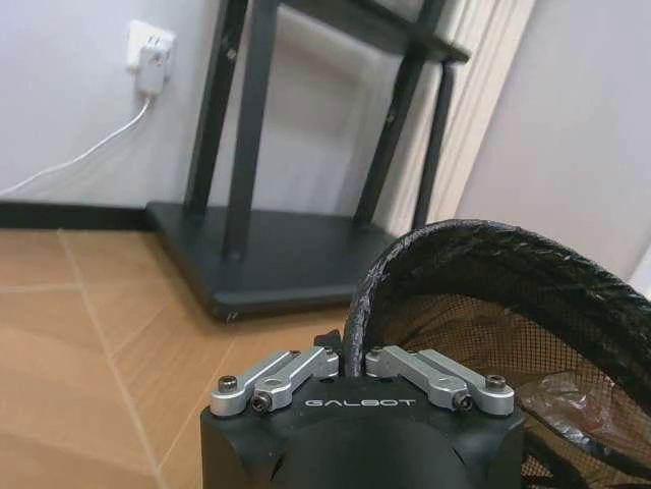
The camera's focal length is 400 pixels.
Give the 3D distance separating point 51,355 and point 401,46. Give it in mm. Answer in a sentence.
The vector from point 51,355 to point 401,46 has a length of 927 millimeters.
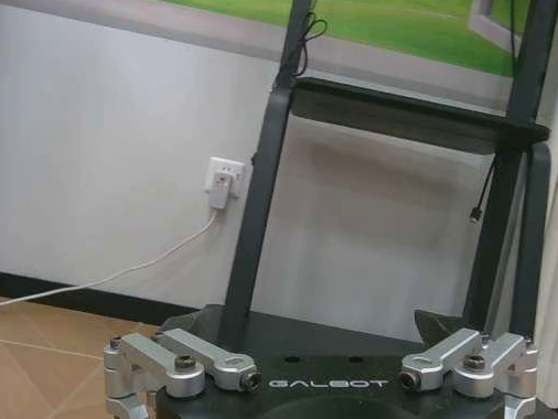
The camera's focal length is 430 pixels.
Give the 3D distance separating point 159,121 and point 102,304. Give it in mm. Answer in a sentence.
The vector from point 159,121 to point 102,304 has a length of 472 millimeters.
